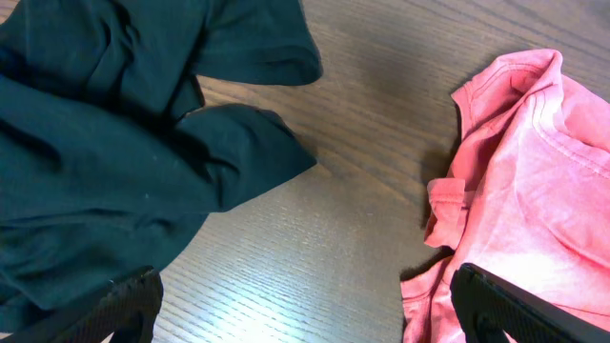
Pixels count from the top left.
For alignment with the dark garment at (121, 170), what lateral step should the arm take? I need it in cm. Left: 14.6 cm.
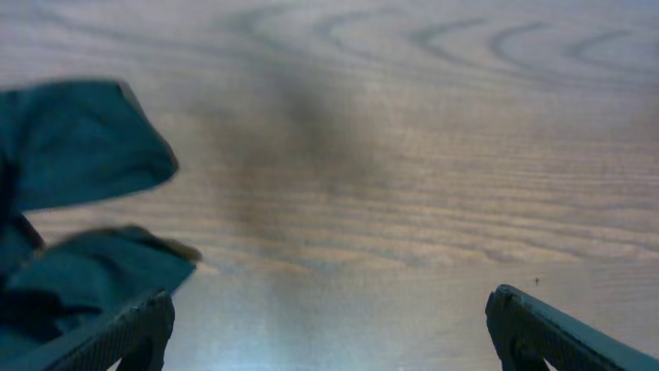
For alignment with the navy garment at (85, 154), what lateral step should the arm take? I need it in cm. Left: 19.7 cm.
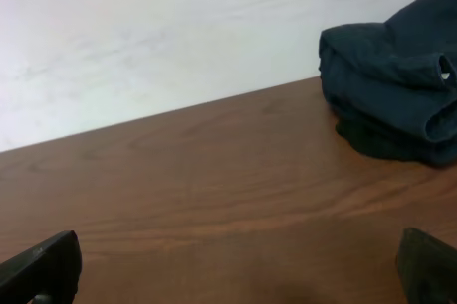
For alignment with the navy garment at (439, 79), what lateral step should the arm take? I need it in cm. Right: 18.1 cm.
